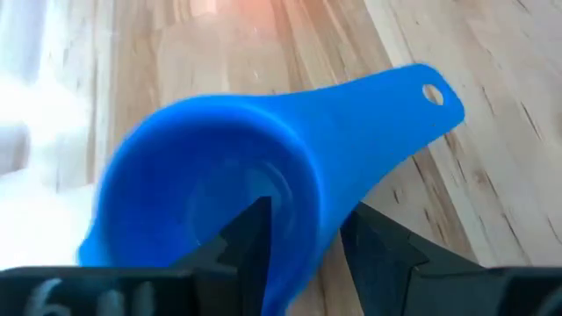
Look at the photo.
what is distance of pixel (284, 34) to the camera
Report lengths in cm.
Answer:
roughly 17 cm
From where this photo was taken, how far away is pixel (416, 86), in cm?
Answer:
roughly 14 cm
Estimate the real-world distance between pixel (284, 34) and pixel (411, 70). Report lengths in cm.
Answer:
roughly 8 cm
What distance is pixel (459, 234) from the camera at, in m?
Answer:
roughly 0.12 m
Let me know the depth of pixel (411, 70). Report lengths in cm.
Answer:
roughly 14 cm
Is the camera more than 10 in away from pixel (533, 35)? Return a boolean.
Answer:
false
